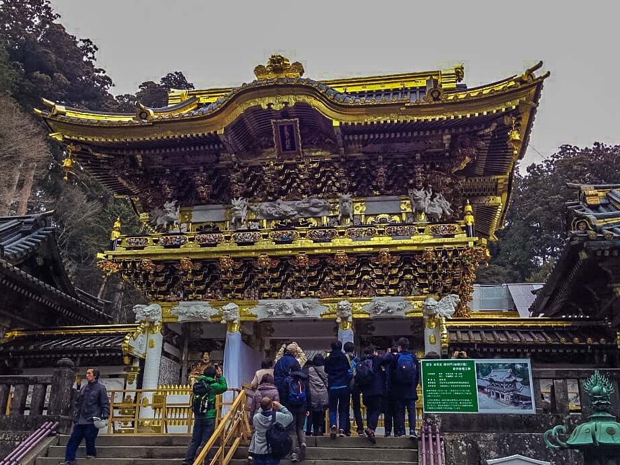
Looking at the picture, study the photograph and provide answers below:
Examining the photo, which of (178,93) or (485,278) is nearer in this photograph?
(178,93)

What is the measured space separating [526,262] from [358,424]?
34.9 m

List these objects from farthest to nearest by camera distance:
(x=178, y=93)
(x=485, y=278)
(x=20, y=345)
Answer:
(x=485, y=278), (x=178, y=93), (x=20, y=345)

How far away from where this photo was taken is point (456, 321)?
46.5 ft

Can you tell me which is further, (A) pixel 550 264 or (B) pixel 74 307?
(A) pixel 550 264

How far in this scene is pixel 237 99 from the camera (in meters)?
14.3

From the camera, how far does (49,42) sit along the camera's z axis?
41.2 metres

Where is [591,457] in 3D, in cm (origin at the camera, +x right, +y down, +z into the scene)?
(268, 215, 556)

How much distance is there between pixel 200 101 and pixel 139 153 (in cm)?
359

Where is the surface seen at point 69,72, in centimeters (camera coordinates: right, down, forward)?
(-1724, -1145, 4143)

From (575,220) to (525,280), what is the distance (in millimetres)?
30740

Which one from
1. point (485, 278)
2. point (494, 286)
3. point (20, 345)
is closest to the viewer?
point (20, 345)

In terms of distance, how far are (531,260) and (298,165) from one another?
30.7 metres

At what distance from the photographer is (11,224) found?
17136 mm

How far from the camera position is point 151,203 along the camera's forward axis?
16.6 m

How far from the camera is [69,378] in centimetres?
1098

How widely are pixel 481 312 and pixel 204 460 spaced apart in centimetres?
1421

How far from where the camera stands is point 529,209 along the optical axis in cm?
4081

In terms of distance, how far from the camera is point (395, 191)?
1538 cm

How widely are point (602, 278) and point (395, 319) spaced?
5.04 m

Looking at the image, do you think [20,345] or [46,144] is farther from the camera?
[46,144]

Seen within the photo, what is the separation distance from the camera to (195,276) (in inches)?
584

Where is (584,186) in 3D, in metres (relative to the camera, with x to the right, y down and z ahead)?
(6.80, -1.13, 14.43)
